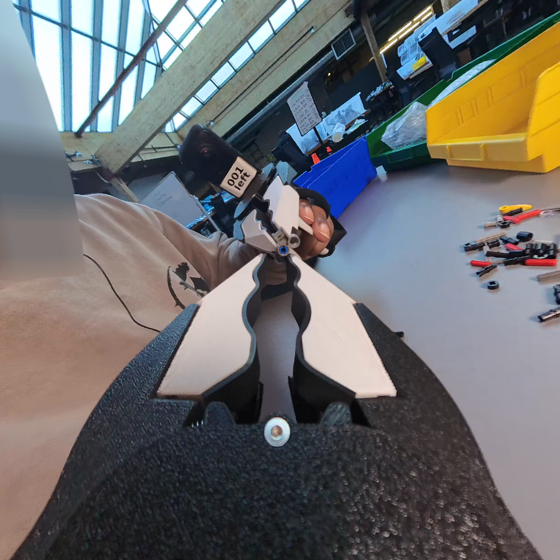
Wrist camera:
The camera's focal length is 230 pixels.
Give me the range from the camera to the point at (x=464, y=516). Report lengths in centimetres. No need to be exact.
4 centimetres
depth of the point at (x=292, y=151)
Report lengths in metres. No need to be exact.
3.08 metres
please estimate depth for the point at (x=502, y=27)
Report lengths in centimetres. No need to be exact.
327 centimetres
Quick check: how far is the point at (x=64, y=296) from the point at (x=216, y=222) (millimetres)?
3849 millimetres
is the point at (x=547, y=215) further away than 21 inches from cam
no
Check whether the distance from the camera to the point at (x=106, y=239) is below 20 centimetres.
no
